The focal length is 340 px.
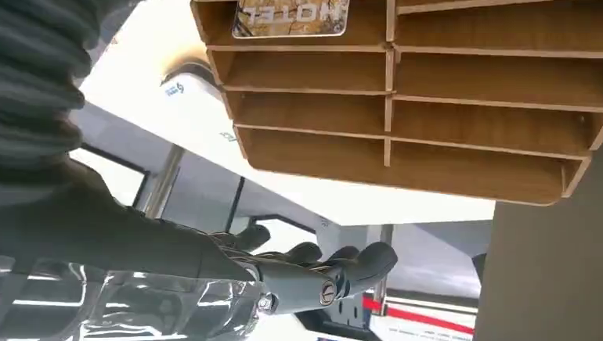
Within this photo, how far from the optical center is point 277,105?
0.221 m

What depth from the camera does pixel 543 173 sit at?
0.624 feet

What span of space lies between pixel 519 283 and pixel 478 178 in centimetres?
15.4

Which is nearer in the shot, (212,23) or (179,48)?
(212,23)

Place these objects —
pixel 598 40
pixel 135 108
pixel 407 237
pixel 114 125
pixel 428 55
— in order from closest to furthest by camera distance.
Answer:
pixel 598 40 < pixel 428 55 < pixel 135 108 < pixel 114 125 < pixel 407 237

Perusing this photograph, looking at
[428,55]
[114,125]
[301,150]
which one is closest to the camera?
[428,55]

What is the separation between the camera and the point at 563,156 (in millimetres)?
166

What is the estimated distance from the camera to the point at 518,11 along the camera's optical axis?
151 mm

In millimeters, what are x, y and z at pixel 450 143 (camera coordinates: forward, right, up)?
(182, 82, 15)

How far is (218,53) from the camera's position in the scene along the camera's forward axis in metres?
0.200

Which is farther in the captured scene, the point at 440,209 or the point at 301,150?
the point at 440,209

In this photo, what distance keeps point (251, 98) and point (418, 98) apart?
10.9cm

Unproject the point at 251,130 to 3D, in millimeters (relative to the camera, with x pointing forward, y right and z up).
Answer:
(244, -35, 29)

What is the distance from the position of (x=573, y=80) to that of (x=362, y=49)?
0.101m

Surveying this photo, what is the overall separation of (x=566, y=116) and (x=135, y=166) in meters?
3.960

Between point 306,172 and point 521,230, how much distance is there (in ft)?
0.762

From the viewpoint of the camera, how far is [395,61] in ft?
0.570

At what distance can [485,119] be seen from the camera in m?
0.183

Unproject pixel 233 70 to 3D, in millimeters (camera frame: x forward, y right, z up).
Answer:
(210, -42, 62)

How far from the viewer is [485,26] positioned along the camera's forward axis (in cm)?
15.2

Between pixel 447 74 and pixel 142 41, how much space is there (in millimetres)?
325

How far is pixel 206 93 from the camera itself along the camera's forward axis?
378 mm

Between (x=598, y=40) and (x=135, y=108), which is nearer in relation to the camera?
(x=598, y=40)
